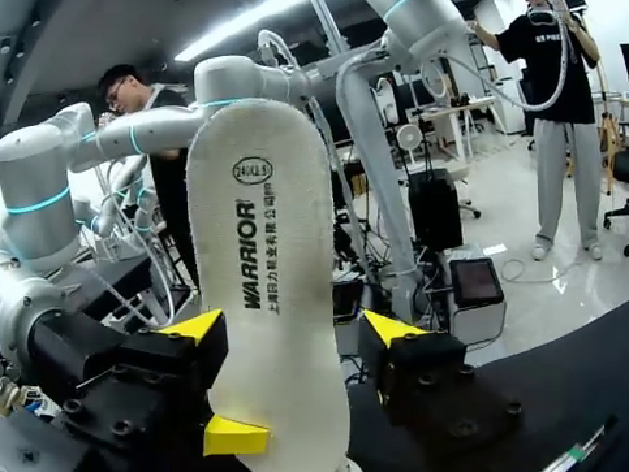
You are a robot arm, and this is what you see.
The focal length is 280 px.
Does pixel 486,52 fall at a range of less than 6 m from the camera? yes
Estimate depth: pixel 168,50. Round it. about 3.0 m
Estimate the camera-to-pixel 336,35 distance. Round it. about 0.7 m
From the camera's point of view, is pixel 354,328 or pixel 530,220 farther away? pixel 530,220
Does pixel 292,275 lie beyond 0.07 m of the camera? yes
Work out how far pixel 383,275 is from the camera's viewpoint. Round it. about 1.3 m
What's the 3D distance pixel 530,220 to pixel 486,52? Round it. about 4.2 m
